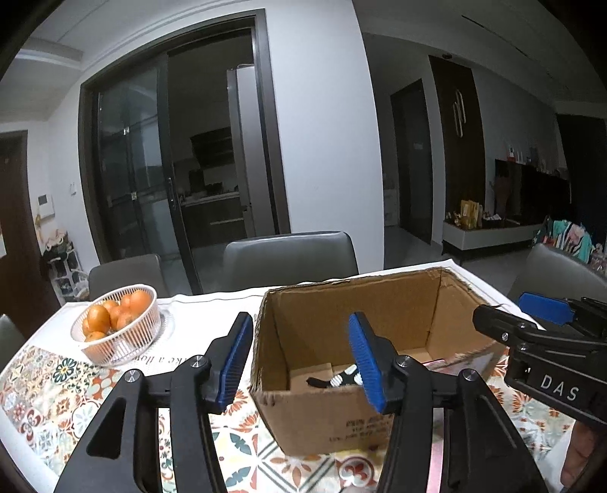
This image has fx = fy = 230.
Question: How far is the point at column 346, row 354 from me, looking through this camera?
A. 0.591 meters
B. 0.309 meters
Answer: B. 0.309 meters

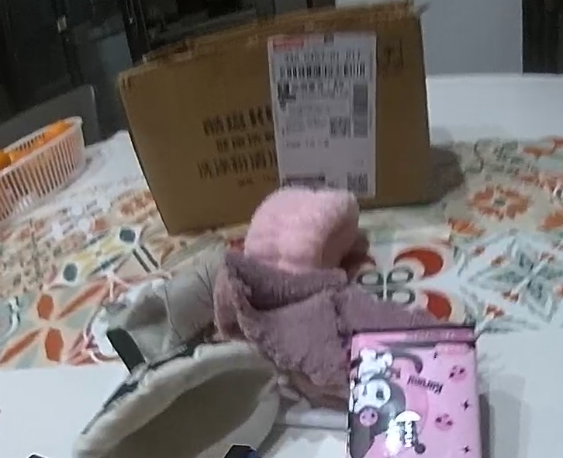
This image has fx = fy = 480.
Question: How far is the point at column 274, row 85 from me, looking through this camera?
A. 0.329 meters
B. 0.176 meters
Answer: A. 0.329 meters

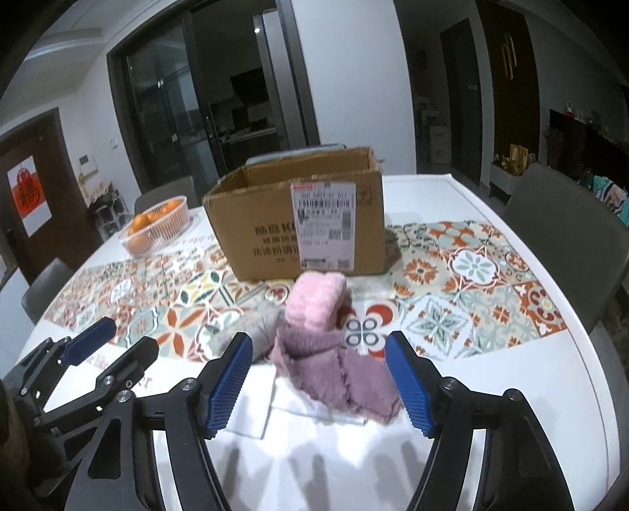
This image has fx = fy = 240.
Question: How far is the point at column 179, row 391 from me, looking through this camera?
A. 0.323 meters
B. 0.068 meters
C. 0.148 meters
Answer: B. 0.068 meters

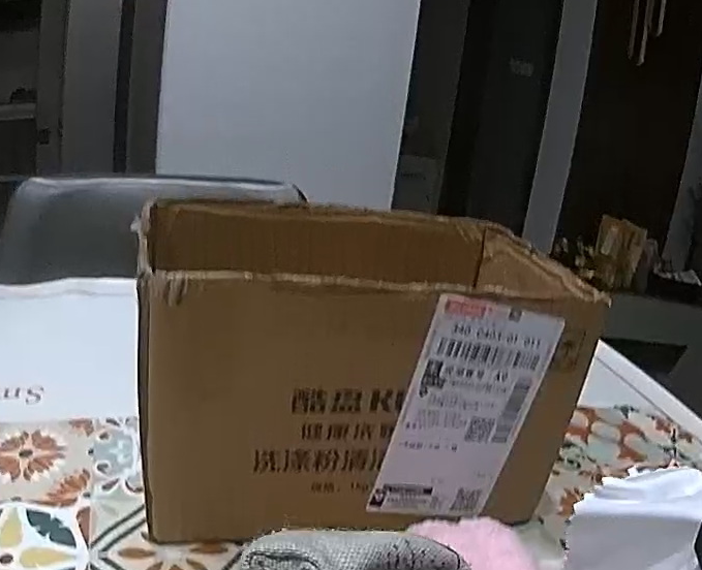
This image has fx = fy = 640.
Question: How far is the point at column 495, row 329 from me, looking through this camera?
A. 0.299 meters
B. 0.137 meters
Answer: A. 0.299 meters

